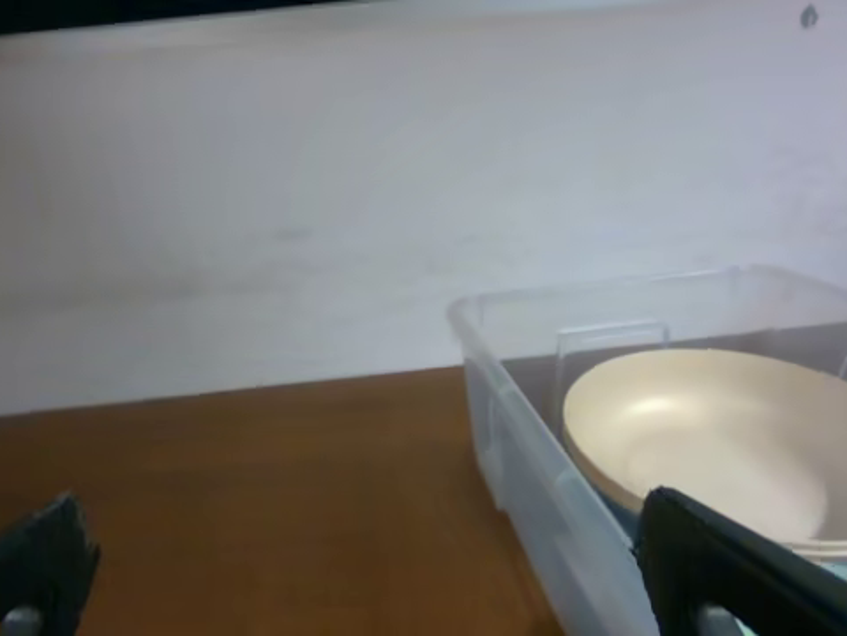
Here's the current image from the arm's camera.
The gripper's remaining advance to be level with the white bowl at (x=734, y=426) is 27.6 cm.
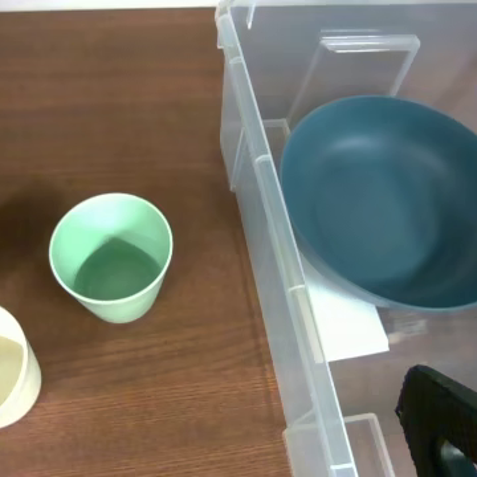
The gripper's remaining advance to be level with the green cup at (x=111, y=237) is 22.4 cm.
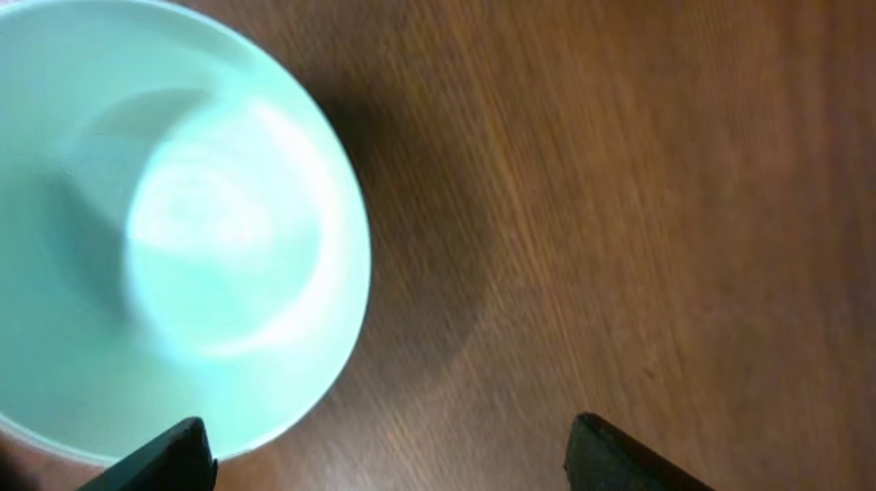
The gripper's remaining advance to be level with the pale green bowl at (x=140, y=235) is 8.1 cm.
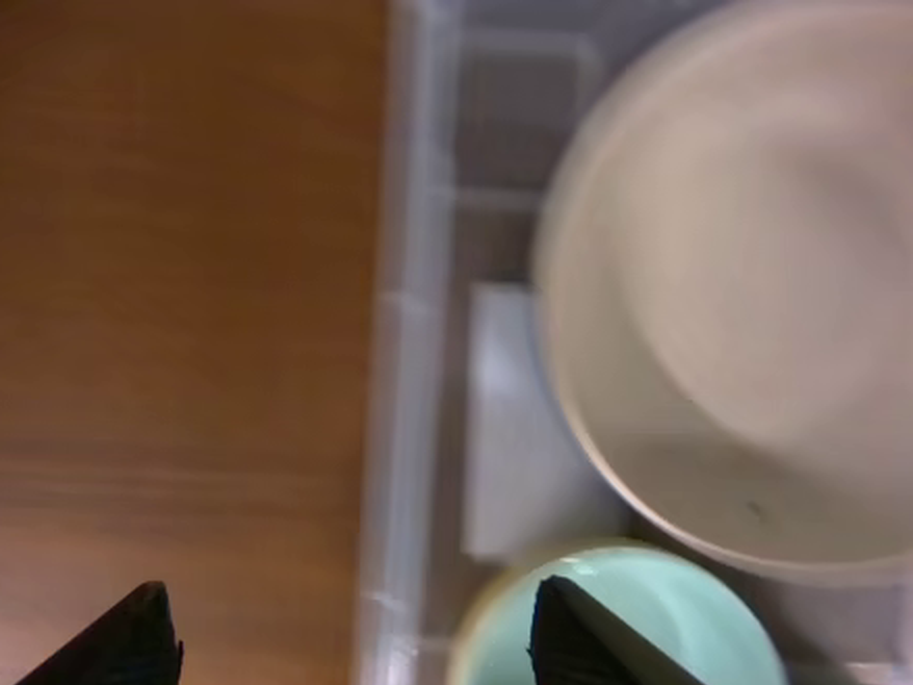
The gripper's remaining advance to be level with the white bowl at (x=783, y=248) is 20.6 cm.
